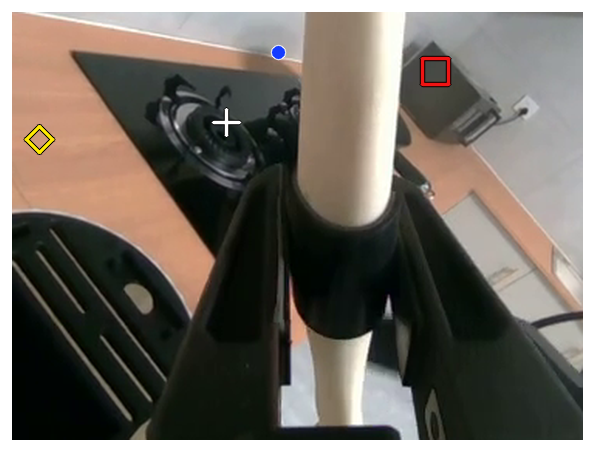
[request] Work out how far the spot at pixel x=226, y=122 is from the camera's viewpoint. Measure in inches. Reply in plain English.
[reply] Depth: 30 inches.
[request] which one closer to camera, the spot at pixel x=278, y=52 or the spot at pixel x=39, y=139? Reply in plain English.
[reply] The spot at pixel x=39, y=139 is in front.
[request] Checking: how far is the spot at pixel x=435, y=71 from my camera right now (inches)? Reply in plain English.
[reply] It's about 65 inches away.
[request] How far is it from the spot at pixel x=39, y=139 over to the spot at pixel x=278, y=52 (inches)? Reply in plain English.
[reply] ~27 inches
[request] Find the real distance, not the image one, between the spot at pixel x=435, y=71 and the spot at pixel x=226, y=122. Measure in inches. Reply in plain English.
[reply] 43 inches or so.
